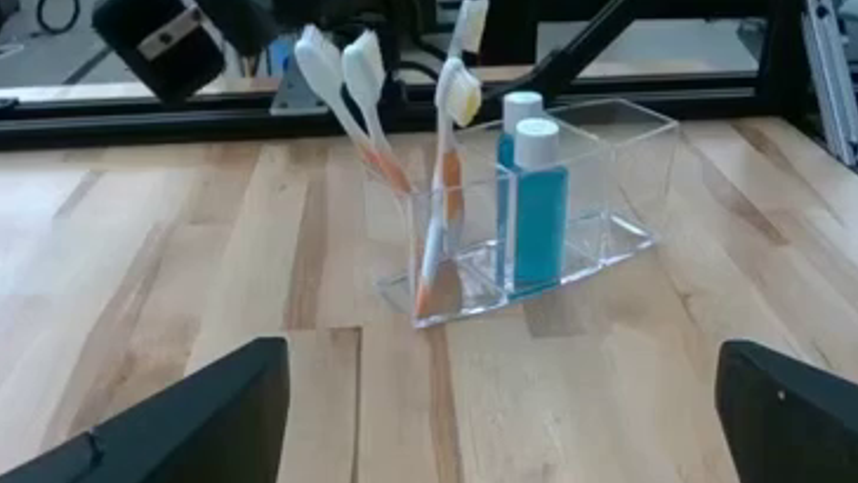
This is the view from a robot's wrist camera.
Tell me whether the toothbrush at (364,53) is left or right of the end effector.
Left.
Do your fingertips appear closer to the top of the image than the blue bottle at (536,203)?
Nope.
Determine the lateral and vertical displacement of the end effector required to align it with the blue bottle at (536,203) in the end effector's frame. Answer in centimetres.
Right 4.2 cm, down 6.6 cm.
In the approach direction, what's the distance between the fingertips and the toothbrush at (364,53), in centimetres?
22.1 cm.
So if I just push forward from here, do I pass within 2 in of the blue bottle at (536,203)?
Nope.
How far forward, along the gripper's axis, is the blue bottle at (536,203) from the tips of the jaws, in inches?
11.3 in.
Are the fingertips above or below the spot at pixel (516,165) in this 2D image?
Below.
